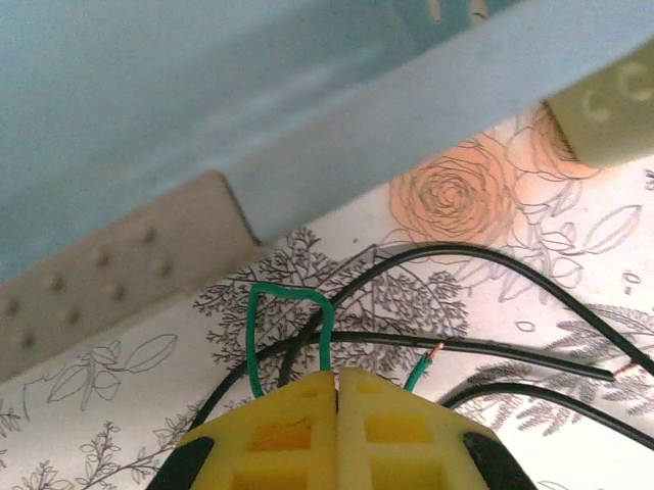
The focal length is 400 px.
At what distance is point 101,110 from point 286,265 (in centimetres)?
8.2

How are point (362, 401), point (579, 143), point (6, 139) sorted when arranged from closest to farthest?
1. point (362, 401)
2. point (579, 143)
3. point (6, 139)

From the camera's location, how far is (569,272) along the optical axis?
0.394 feet

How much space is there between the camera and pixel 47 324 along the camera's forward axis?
0.047m

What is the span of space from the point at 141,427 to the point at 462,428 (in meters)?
0.111

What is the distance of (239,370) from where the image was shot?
5.02 inches

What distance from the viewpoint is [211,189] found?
45 millimetres

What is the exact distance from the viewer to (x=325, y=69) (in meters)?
0.126

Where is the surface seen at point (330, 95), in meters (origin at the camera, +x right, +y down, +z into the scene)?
(0.000, -0.048, 0.126)

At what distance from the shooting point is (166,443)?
0.129 meters

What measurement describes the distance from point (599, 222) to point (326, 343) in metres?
0.091

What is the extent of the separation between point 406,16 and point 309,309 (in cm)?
9.7

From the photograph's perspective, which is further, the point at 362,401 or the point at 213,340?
the point at 213,340

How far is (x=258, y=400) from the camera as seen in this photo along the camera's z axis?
0.251 feet

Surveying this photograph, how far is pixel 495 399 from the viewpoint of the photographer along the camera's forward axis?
12.1 cm

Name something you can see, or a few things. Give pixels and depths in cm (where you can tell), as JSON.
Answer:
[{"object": "blue basket", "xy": [153, 92], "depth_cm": 13.1}, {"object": "thin green cable", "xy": [291, 296]}]

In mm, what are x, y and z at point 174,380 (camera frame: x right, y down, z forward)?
(-51, 44, 130)
